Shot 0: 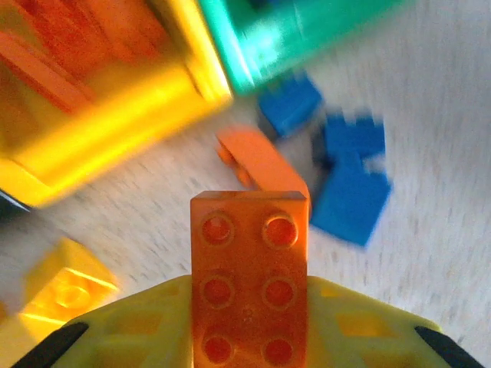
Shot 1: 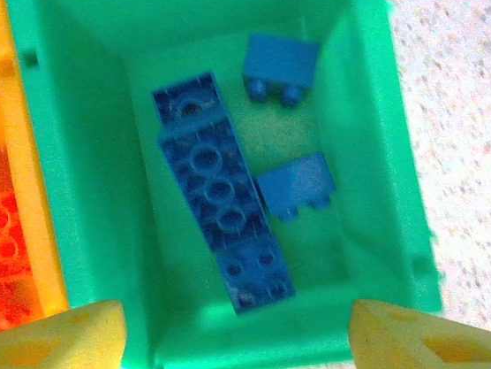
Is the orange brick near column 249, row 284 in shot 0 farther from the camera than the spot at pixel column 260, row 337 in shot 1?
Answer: no
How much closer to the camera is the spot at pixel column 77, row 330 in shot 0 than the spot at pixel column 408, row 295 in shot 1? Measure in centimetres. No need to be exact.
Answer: 5 cm
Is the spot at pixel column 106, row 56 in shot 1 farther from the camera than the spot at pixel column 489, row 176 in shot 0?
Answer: no
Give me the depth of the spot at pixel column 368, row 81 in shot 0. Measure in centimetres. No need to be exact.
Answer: roughly 19 cm
